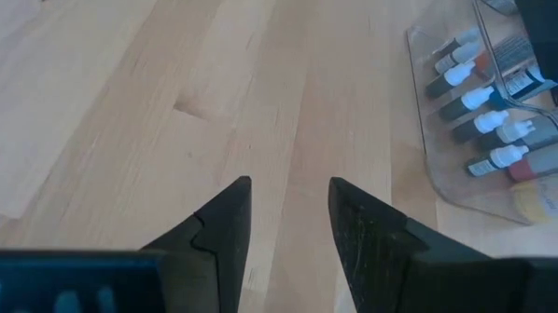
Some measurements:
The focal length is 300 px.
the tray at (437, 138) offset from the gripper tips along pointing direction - 18.7 cm
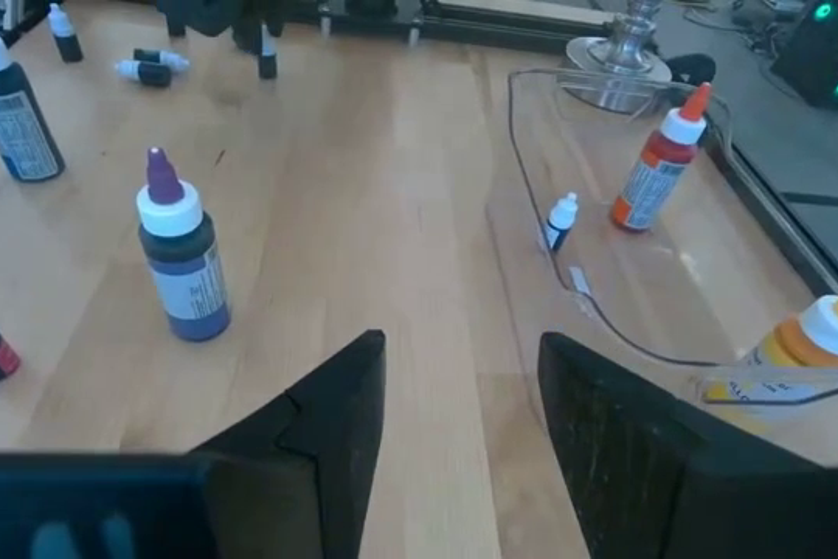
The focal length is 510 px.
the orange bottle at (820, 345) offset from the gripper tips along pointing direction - 11.7 cm
